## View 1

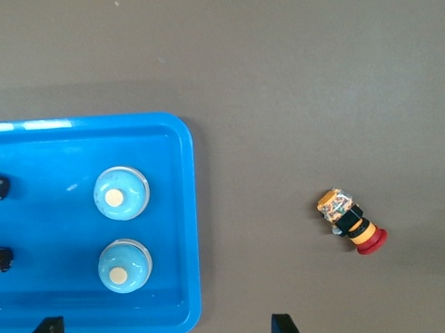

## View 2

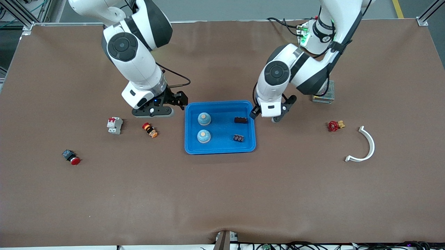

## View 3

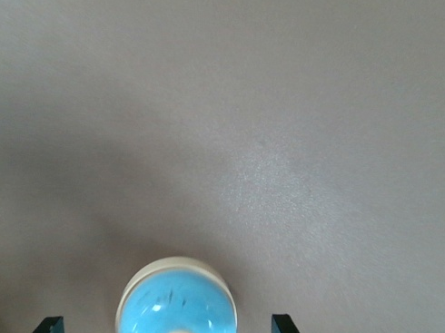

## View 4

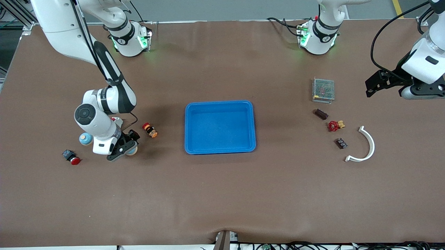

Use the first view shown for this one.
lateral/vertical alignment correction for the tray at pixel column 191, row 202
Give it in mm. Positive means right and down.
+13, -24
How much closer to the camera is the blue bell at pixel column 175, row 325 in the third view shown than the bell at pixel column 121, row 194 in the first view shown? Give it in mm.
227
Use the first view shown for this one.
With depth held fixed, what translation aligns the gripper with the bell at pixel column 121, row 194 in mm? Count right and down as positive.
-62, -33
